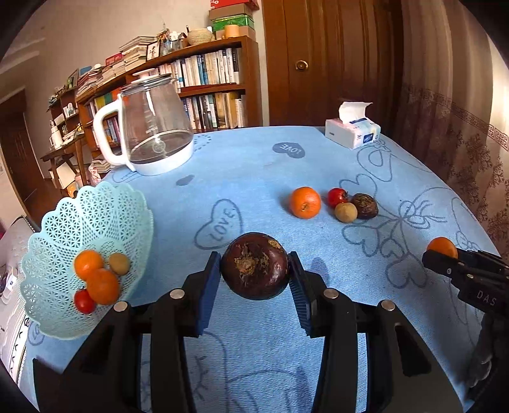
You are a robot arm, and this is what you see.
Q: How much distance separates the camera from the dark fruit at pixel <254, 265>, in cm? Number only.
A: 10.6
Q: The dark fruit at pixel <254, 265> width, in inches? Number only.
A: 1.6
